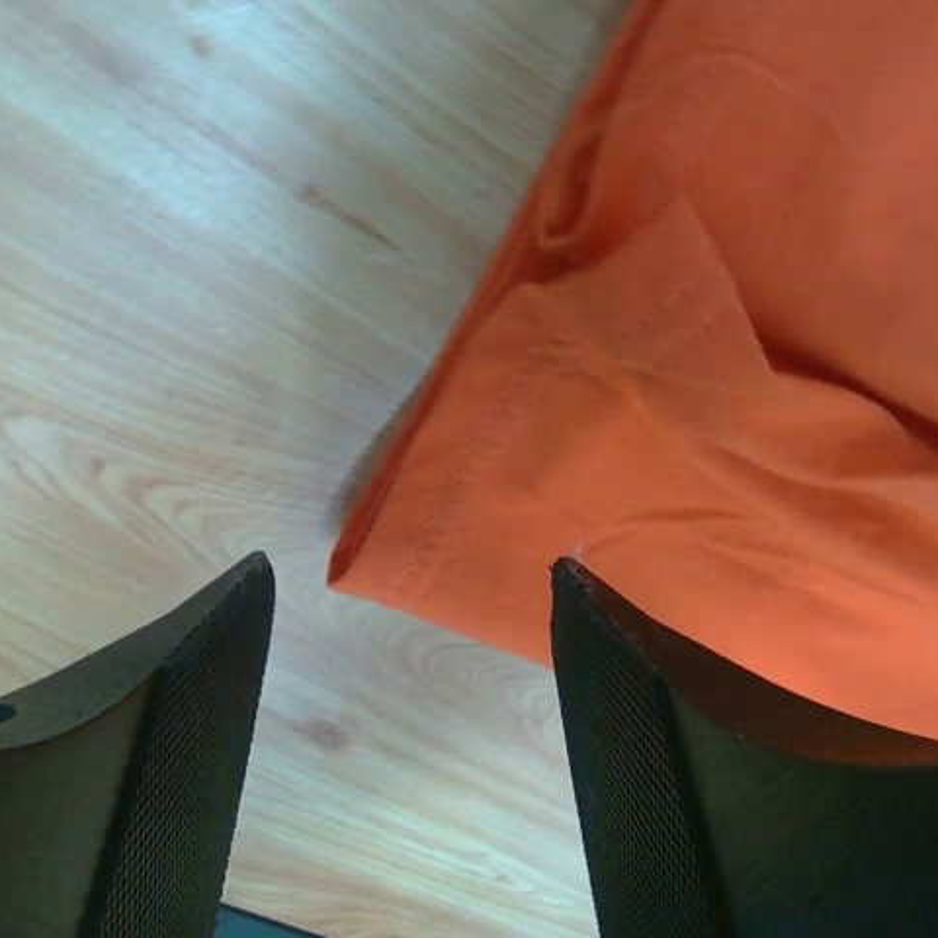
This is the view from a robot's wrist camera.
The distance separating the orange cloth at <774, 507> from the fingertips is 8.1 centimetres.
